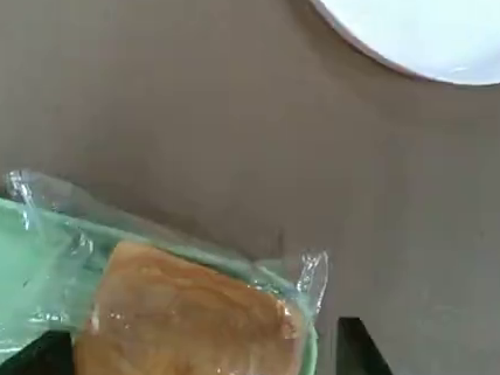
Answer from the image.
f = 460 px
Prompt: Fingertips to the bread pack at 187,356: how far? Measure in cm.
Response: 1.7 cm.

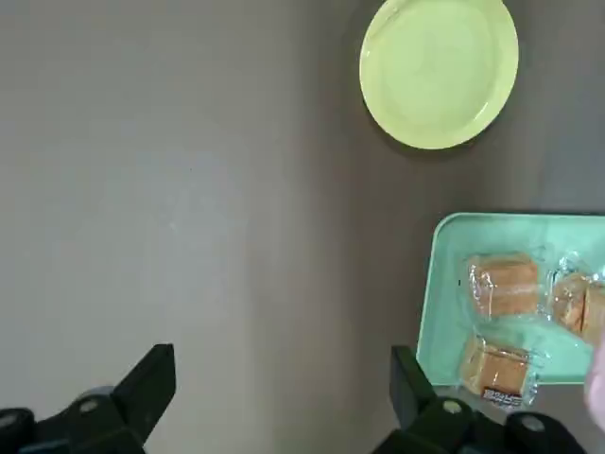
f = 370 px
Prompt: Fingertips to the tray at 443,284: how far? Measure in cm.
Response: 41.3 cm.

